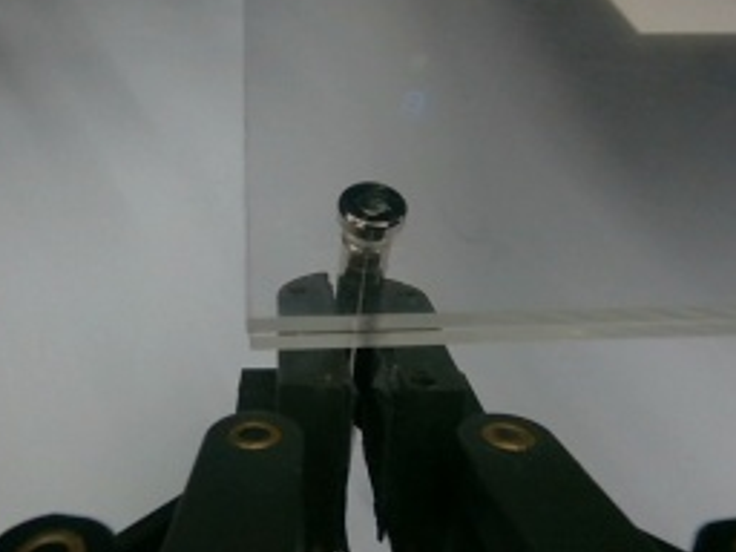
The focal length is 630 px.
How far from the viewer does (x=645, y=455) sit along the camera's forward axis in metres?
0.152

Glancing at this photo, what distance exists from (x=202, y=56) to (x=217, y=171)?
5.6cm

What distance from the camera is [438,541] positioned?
0.246ft

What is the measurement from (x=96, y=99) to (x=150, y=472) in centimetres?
13.4

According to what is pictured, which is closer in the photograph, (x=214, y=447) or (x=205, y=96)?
(x=214, y=447)

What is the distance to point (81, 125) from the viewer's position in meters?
0.201

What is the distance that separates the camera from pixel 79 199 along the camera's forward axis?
0.605 ft

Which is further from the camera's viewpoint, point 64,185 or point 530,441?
point 64,185

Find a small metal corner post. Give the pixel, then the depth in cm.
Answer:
[369,219], 8.1 cm

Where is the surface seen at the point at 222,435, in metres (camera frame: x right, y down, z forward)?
(-0.016, 0.017, 0.066)

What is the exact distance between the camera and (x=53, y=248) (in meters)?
0.174

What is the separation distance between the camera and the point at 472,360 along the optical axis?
0.162 meters

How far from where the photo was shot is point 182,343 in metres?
0.160

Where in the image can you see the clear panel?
(576, 171)

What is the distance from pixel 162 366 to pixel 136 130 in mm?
87

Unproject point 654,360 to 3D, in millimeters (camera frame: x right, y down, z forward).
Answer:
(71, 22, 166)

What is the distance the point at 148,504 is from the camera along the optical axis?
13.8cm

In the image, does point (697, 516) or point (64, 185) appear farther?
point (64, 185)

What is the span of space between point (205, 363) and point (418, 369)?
0.095m
